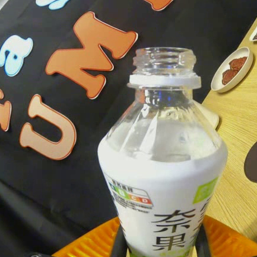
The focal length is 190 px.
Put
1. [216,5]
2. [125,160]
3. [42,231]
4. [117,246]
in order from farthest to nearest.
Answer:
[42,231]
[216,5]
[117,246]
[125,160]

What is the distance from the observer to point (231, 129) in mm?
379

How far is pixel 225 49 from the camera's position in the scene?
2.136ft

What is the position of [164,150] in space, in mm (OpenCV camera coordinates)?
(13, 10, 72)

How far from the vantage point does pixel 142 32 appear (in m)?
0.68

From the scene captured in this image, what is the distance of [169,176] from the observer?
0.07m

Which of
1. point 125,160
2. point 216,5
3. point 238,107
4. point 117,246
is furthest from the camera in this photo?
point 216,5

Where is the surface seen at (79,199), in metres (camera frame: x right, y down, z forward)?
(-0.242, 0.376, 0.849)

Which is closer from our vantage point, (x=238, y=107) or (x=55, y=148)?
(x=238, y=107)

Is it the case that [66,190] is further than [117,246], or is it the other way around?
[66,190]

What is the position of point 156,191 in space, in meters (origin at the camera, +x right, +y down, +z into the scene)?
(0.010, 0.028, 0.070)

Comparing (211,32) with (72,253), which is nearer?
(72,253)

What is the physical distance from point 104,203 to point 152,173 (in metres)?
0.87

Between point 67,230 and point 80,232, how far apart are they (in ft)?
0.21

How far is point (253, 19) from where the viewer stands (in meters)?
0.60

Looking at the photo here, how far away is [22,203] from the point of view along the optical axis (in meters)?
0.81

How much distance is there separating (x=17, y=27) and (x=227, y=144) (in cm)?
107.4

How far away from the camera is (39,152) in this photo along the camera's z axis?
82.5cm

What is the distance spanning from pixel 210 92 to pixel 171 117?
62.0cm

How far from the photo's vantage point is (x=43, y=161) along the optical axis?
83.1 cm

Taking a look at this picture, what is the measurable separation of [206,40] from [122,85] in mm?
394

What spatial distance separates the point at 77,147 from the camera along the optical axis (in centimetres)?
79.8
